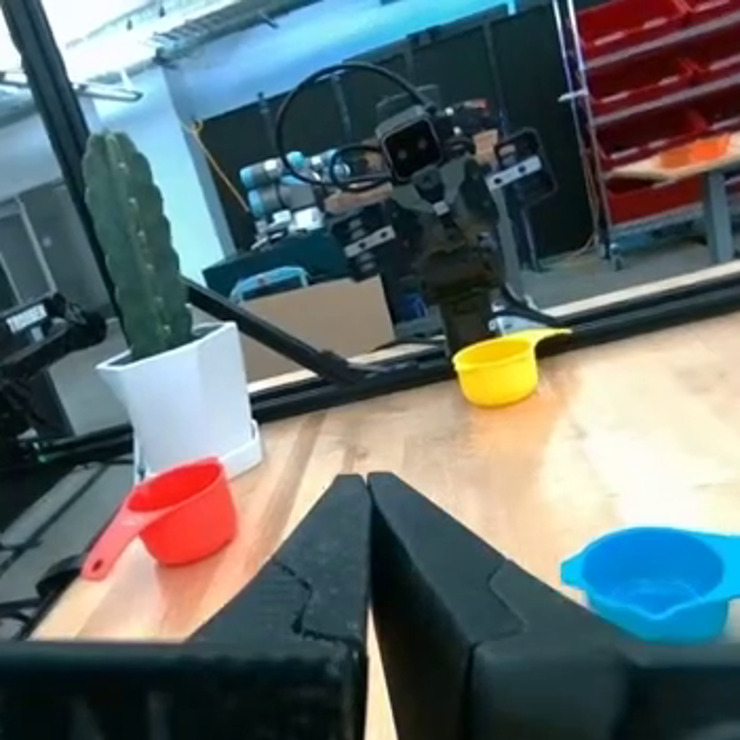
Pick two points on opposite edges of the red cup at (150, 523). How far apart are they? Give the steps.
Real size ≈ 10.6 cm
Endpoints: (100, 538), (232, 500)
Size in the image = √((232 − 100)² + (538 − 500)²) = 137 px
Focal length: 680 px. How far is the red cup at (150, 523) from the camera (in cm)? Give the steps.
Distance from the camera = focal length × real size ÷ size in the image = 680 × 10.6 ÷ 137 = 52.6 cm
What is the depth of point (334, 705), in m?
0.035
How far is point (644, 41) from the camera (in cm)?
419.7
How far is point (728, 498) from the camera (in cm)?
40.1
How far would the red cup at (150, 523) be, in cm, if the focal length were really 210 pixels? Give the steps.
Distance from the camera = focal length × real size ÷ size in the image = 210 × 10.6 ÷ 137 = 16.2 cm
